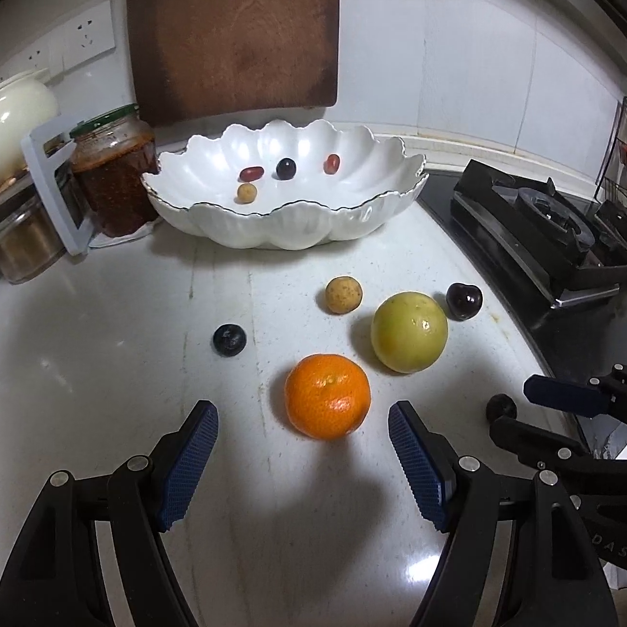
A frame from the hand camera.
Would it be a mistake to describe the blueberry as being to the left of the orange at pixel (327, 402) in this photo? no
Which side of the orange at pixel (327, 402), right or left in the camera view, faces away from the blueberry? right
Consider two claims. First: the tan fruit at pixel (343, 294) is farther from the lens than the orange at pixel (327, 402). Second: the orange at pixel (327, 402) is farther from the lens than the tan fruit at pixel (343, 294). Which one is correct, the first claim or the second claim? the first claim
